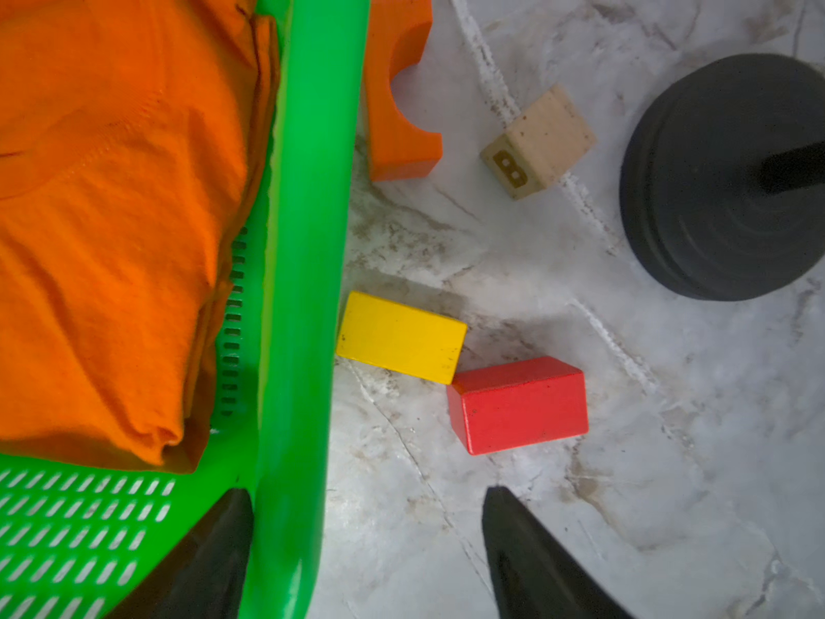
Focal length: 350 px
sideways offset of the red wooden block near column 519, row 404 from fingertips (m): 0.066 to the right
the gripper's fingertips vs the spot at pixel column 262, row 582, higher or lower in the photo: higher
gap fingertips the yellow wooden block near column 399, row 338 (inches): 3.2
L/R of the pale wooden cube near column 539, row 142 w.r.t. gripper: right
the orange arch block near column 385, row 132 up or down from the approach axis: up
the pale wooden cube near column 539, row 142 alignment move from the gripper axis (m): 0.070 to the right and 0.081 up
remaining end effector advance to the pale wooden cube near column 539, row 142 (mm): 98
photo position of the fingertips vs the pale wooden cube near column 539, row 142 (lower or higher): lower
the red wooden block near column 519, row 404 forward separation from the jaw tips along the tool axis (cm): 6.0
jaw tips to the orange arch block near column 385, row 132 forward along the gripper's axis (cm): 9.5
